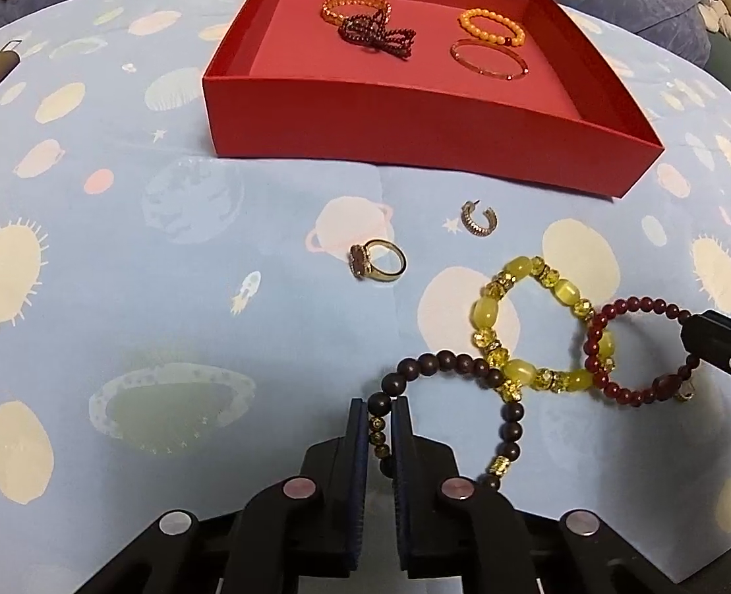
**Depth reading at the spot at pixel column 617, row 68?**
Looks like 31.6cm.

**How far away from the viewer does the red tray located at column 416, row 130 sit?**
Depth: 17.7cm.

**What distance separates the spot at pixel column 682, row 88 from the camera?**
About 34.3cm from the camera.

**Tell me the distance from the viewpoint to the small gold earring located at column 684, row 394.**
It's about 16.4cm away.

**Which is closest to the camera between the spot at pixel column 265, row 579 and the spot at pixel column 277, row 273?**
The nearer one is the spot at pixel column 265, row 579.

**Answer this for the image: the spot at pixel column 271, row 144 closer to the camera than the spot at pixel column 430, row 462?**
no

